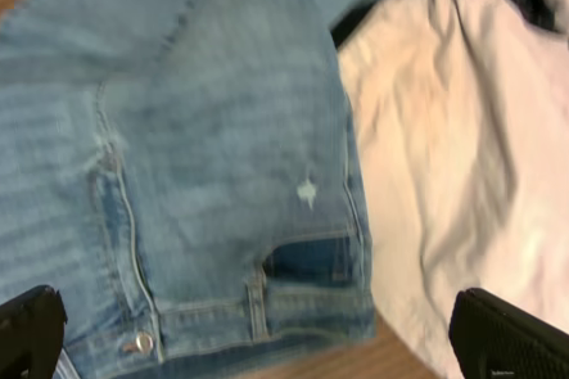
(1) Is the target, the fabric at (515, 165), left or right of where the fingers are?
Solution: Right
(2) How far should the end effector advance along its axis to be level with the fabric at (515, 165)?
Solution: About 23.9 cm
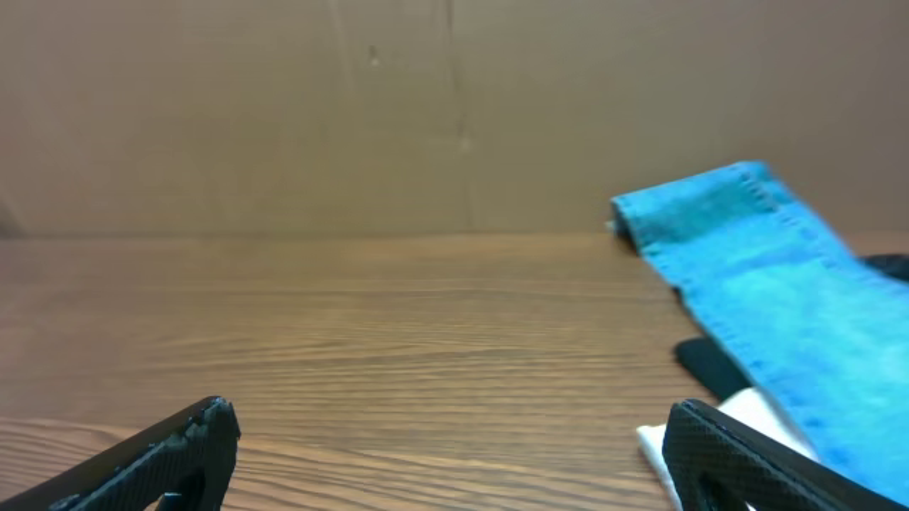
(3) Is the target, the fabric at (803, 312), left or right of where the fingers are?
Solution: Right
(4) How far should the end effector advance along its axis to be level with the fabric at (803, 312)?
Solution: About 23.8 cm
